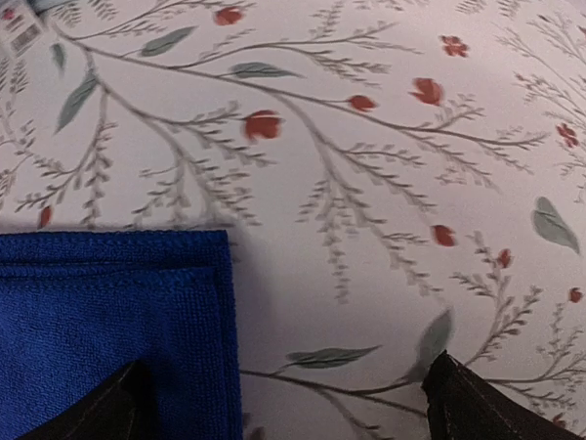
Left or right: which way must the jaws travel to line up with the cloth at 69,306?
Left
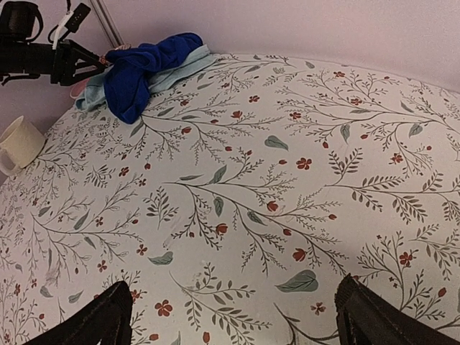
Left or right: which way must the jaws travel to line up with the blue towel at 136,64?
Left
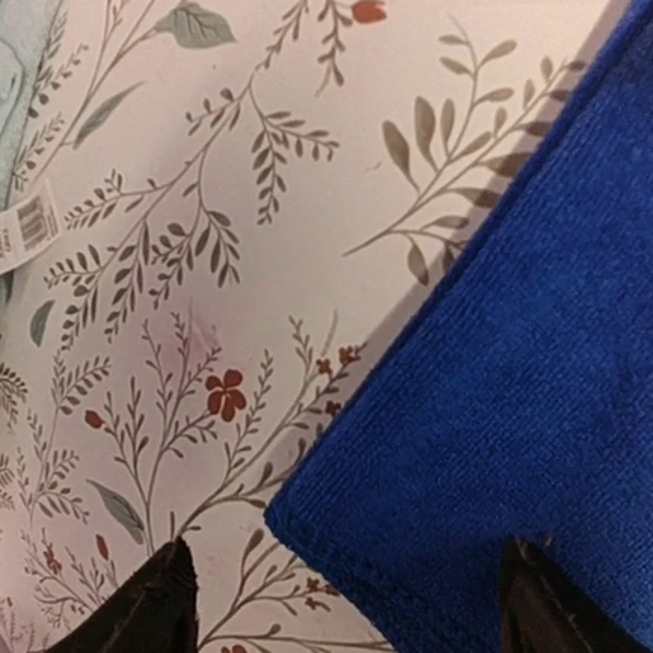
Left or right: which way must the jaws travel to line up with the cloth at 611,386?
Right
